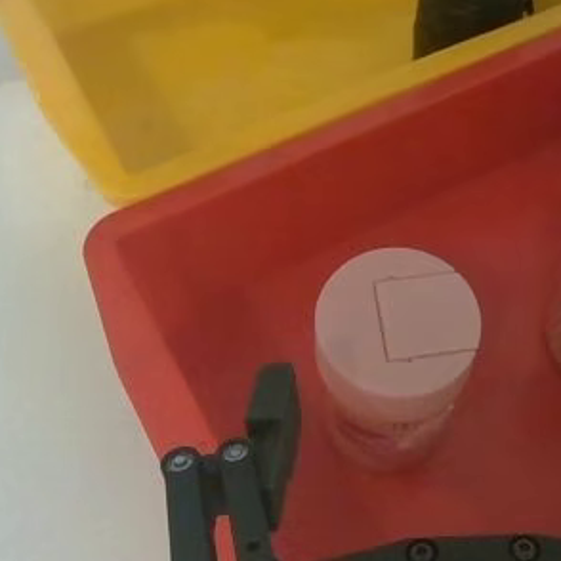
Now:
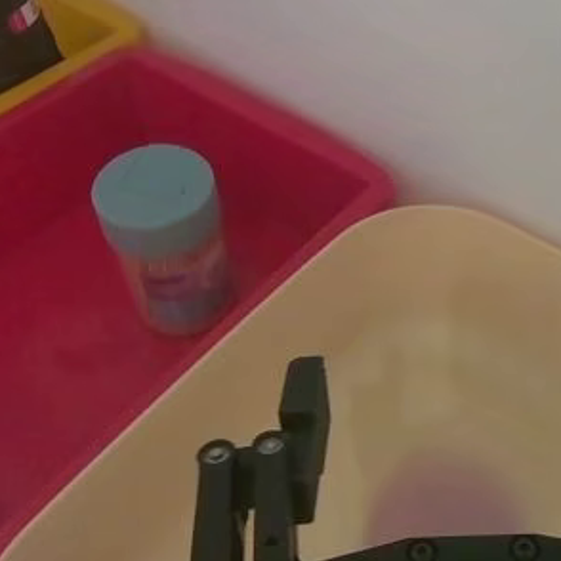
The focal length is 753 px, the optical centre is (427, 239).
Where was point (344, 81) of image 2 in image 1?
out of view
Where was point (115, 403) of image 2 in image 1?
[503, 441]
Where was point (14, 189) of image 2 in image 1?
[446, 149]
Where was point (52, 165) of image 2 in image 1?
[490, 129]
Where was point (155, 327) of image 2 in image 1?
out of view
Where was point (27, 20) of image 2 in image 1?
out of view
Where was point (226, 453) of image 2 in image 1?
on the gripper
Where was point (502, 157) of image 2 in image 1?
out of view
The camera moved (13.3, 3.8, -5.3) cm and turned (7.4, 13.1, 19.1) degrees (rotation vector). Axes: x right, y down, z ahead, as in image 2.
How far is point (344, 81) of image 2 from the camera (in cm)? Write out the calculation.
Same point in image 1: out of view, so can't triangulate
Estimated depth ≈ 34.6 cm
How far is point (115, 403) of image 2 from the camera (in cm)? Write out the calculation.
Same point in image 1: (503, 441)
Lens distortion: small
With the camera's turn undone = (503, 441) rotated by (-7.4, -13.1, -19.1) degrees = (414, 537)
Shift in x = 414 − 115 = 299 px
Pixels from centre = 414 − 427 = -13 px
Depth = (focal length × move right − pixels from centre × move ahead) / shift = (753 × 13.3 − (-13) × (-5.3)) / 299 = (10014.9 − 68.9) / 299 = 9946 / 299 = 33.3 cm
